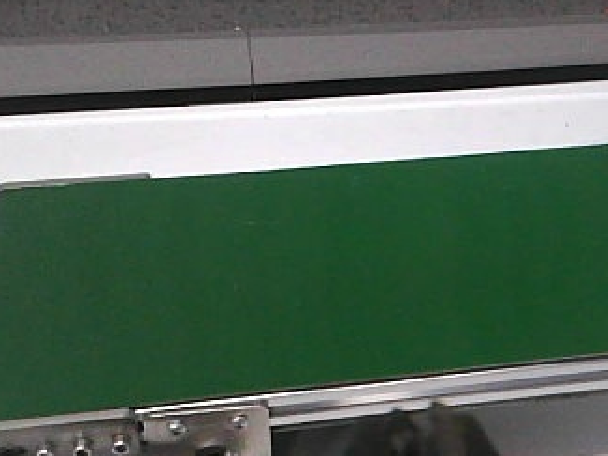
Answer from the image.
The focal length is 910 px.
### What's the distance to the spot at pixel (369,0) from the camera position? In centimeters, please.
61.3

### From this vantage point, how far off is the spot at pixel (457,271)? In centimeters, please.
42.0

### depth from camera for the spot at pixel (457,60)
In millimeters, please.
655

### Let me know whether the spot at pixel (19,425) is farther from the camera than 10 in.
Yes.

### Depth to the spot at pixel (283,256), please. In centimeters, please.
43.4

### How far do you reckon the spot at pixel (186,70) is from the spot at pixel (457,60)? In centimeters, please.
19.0

